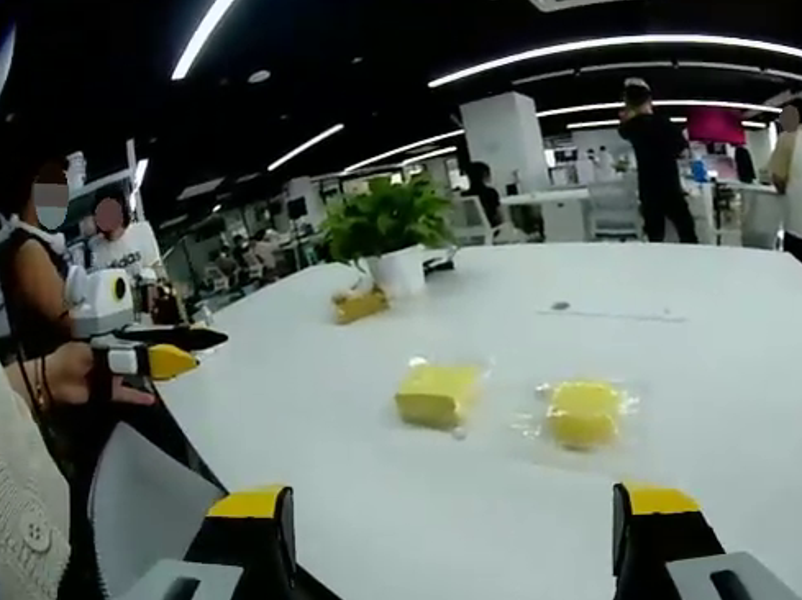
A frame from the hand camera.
Query: Which of these is closer to the viewer: the yellow block at (x=435, y=397) or the potted plant at (x=379, y=230)?
Result: The yellow block, I think.
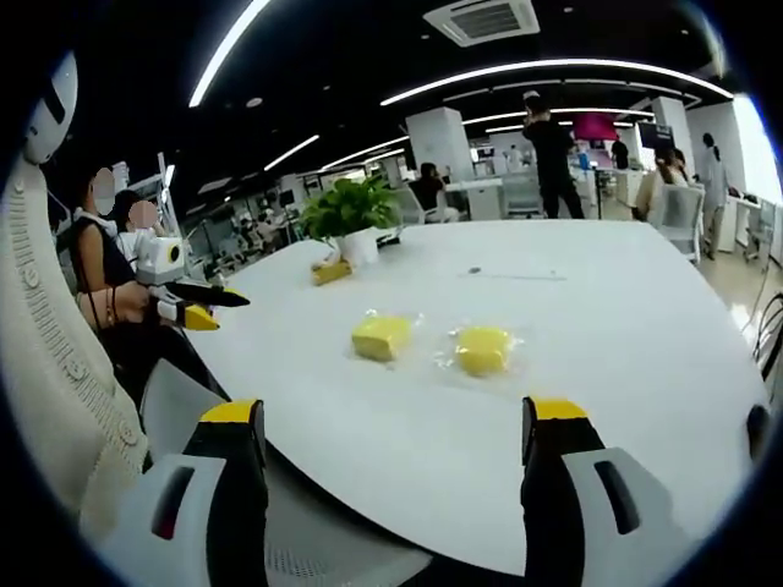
Query: Which of these is closer to the viewer: the potted plant at (x=344, y=214) or the yellow silicone block at (x=379, y=336)?
Result: The yellow silicone block, I think.
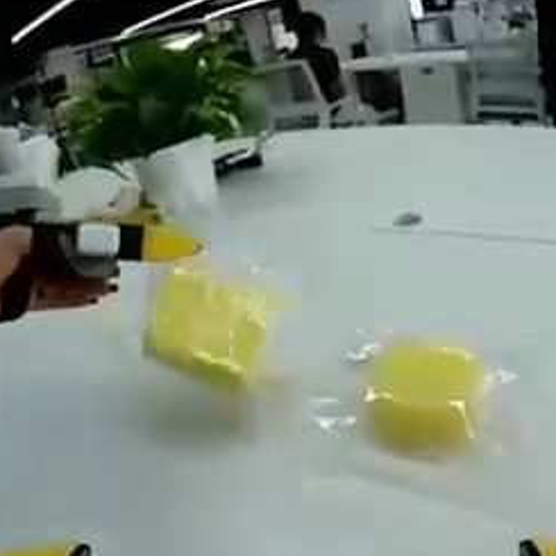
Query: Which of these is closer to the viewer: the yellow silicone block at (x=425, y=386) or the potted plant at (x=153, y=114)?
Result: The yellow silicone block, I think.
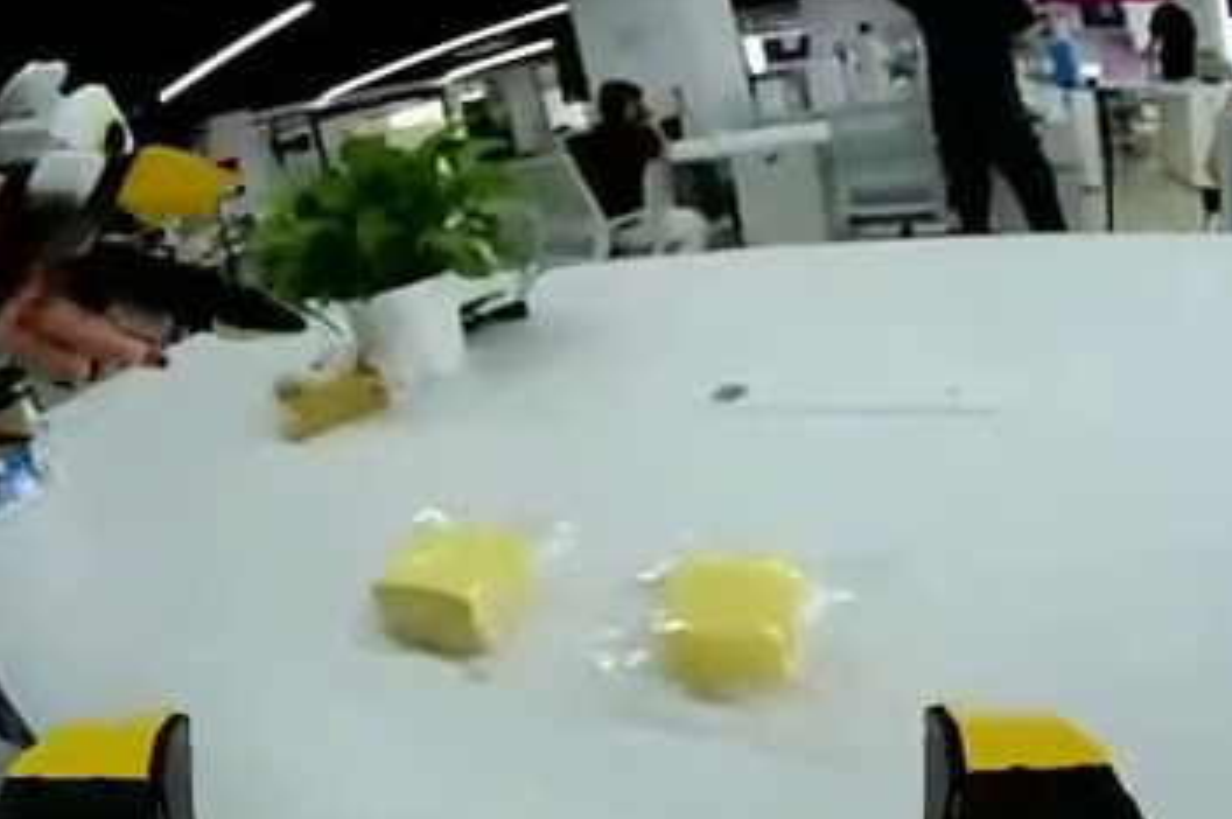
Query: Which of these is closer to the viewer: the yellow silicone block at (x=456, y=582) or the potted plant at (x=369, y=236)?
Result: The yellow silicone block, I think.
